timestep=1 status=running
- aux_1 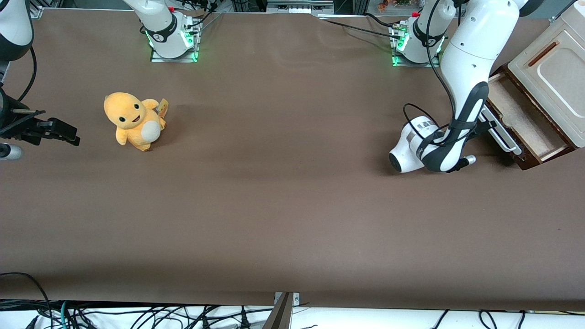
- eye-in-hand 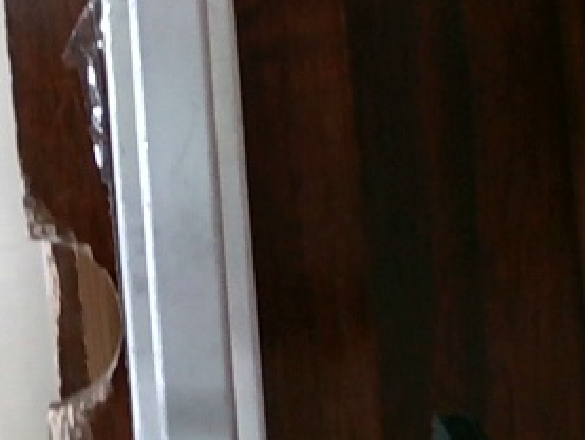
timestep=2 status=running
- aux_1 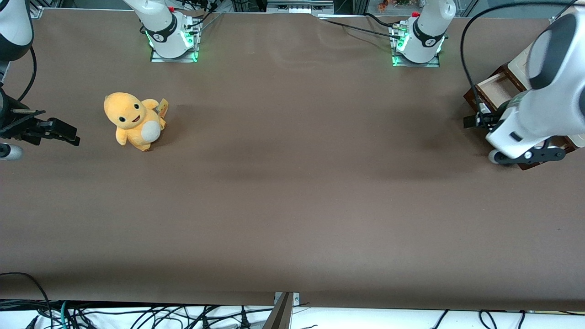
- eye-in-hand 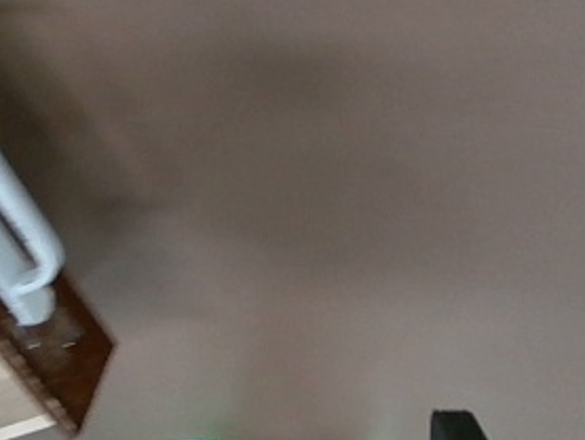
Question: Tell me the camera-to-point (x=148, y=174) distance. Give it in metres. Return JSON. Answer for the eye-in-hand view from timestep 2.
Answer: {"estimate_m": 0.598}

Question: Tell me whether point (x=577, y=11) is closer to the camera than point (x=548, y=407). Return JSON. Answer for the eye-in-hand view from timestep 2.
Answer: {"estimate": true}

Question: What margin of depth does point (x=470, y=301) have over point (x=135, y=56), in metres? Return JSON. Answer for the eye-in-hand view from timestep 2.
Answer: {"estimate_m": 0.084}

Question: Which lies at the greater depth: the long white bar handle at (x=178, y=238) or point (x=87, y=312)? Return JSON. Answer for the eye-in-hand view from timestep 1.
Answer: {"estimate": "point (x=87, y=312)"}

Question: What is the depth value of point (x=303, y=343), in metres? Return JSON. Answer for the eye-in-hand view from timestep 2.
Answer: {"estimate_m": 0.675}

